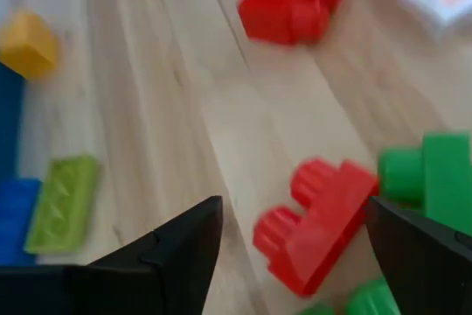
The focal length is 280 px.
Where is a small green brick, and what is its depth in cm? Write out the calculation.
Pixel: (59, 220)
Edge pixels: (52, 252), (76, 156)
Size in the image = √((76 − 52)² + (252 − 156)²) = 99 px
True size ≈ 6.5 cm
Depth = focal length × true size ÷ size in the image = 280 × 6.5 ÷ 99 = 18.4 cm
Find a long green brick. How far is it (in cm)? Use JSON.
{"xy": [450, 191], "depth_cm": 12.1}
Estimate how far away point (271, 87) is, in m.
0.198
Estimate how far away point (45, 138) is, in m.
0.229
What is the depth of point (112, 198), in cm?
19.4
